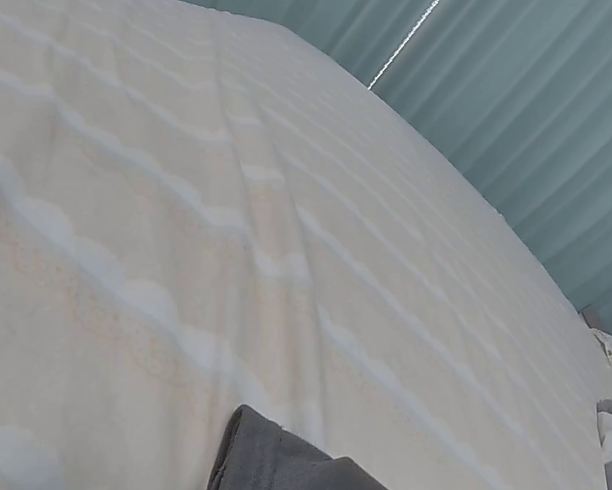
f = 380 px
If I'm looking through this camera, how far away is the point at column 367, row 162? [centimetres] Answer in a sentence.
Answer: The point at column 367, row 162 sits about 49.4 centimetres away.
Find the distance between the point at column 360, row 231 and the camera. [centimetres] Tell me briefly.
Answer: Roughly 32.4 centimetres from the viewpoint.
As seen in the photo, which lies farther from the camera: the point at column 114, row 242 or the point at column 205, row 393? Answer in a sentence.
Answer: That would be the point at column 114, row 242.
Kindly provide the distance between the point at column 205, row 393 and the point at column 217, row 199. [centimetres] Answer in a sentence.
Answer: The distance is about 12.2 centimetres.
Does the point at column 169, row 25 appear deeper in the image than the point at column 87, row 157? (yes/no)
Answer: Yes.
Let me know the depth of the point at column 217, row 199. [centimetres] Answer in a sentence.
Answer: The depth is 21.9 centimetres.
